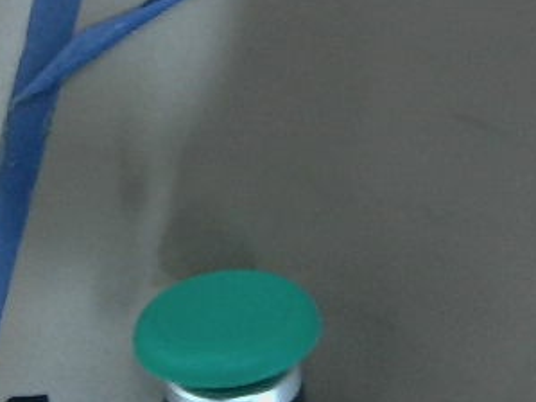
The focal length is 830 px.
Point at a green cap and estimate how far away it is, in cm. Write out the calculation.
Position in the image: (235, 327)
Endpoints: (135, 330), (319, 330)
Apparent size = 319 − 135 = 184 px
Real size ≈ 3.8 cm
Distance = focal length × real size / apparent size = 830 × 3.8 / 184 = 17.1 cm
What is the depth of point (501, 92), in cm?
18.4
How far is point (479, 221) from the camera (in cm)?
19.0
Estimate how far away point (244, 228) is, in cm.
19.0
